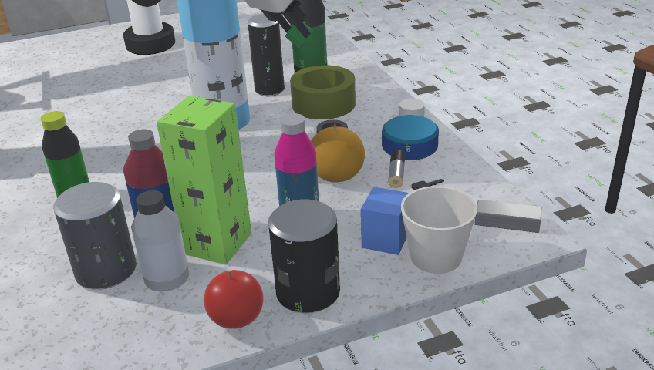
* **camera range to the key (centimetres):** 100.7
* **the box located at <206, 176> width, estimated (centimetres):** 9.0
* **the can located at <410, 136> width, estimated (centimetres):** 8.3
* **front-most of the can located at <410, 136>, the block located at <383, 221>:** block
